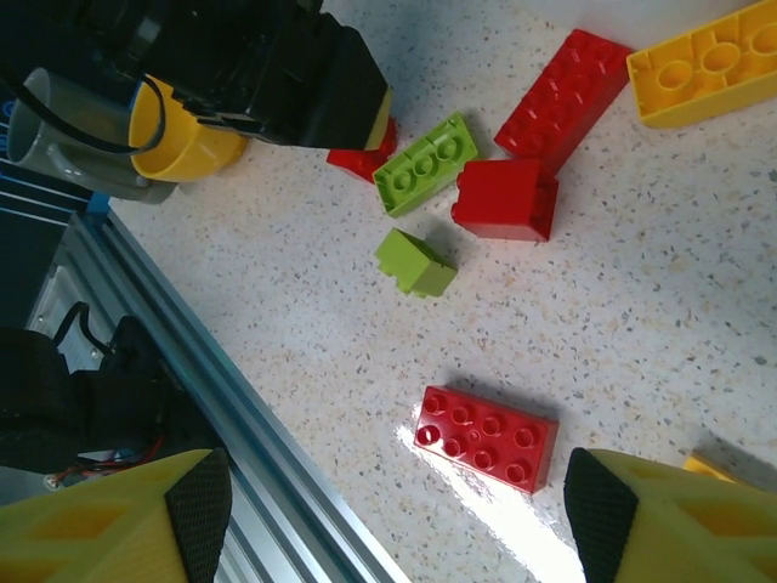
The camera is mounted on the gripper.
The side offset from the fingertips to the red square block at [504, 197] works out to 5 cm right.
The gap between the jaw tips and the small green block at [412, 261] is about 16 cm.
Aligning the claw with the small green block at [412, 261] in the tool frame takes 1 cm right and 2 cm down.
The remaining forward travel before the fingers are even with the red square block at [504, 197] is 15 cm.
